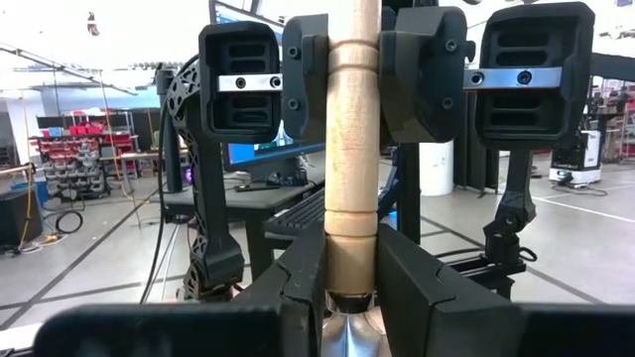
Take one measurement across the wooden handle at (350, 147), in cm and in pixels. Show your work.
Physical size ≈ 1.5 cm
Opposite edges: (326, 147), (378, 148)
Size in the image = √((378 − 326)² + (148 − 147)²) = 52 px
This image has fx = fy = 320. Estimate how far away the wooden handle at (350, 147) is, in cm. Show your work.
Depth = focal length × physical size ÷ size in the image = 320 × 1.5 ÷ 52 = 9.2 cm
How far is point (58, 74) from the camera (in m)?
4.396
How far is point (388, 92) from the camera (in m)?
0.098
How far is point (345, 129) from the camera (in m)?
0.093
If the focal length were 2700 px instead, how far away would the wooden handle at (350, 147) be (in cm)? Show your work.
Depth = focal length × physical size ÷ size in the image = 2700 × 1.5 ÷ 52 = 77.9 cm
